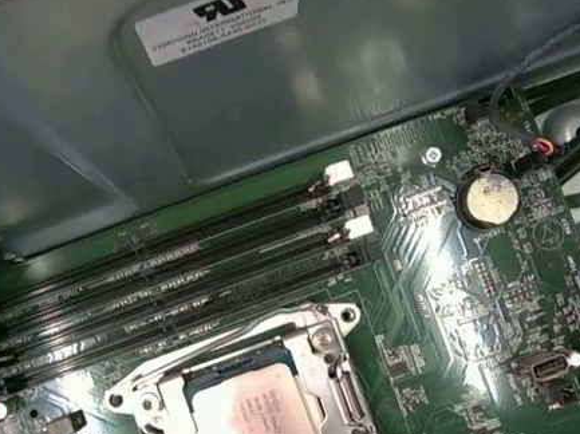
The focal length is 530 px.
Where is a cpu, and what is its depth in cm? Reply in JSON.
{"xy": [252, 431], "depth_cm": 19.5}
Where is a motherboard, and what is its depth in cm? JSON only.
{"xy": [466, 307], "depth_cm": 20.5}
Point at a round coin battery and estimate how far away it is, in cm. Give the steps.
Location: (488, 198)
Edge pixels: (466, 225), (505, 176)
Size in pixels = √((505 - 466)² + (225 - 176)²) = 63 px
Real size ≈ 2.3 cm
Distance = focal length × real size / size in pixels = 530 × 2.3 / 63 = 19.3 cm
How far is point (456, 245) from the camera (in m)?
0.205
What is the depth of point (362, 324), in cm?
20.4
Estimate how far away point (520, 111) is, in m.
0.207
